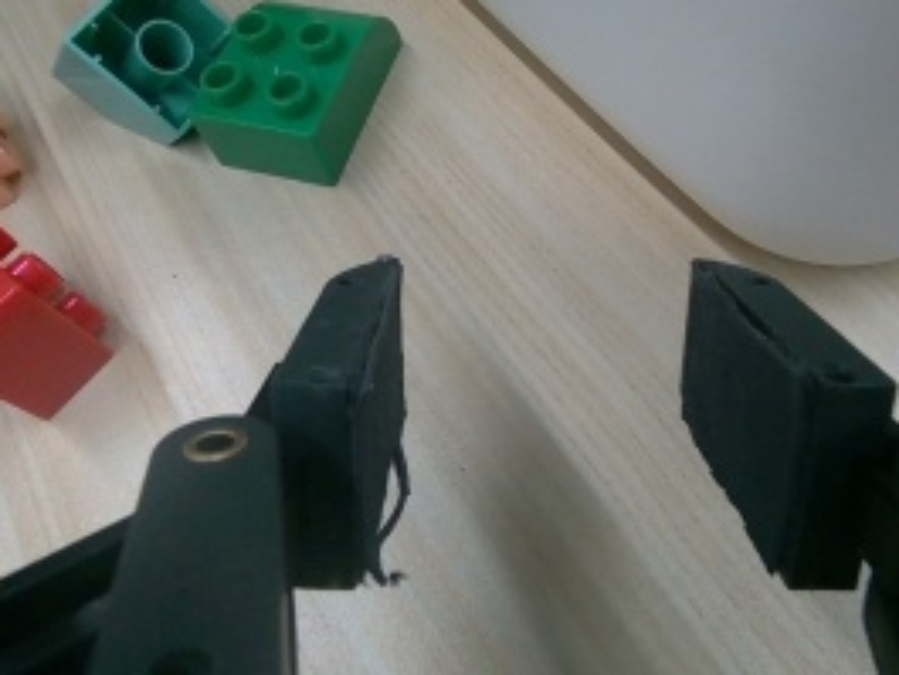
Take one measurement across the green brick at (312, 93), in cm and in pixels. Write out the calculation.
True size ≈ 3.8 cm
Endpoints: (206, 72), (372, 105)
Size in pixels = sqrt((372 - 206)^2 + (105 - 72)^2) = 169 px
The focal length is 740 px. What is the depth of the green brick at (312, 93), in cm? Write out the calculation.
Depth = focal length * true size / size in pixels = 740 * 3.8 / 169 = 16.6 cm
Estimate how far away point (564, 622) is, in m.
0.124
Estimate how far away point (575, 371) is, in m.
0.145
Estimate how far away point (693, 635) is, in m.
0.121
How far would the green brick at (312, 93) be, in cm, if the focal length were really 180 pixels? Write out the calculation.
Depth = focal length * true size / size in pixels = 180 * 3.8 / 169 = 4.0 cm
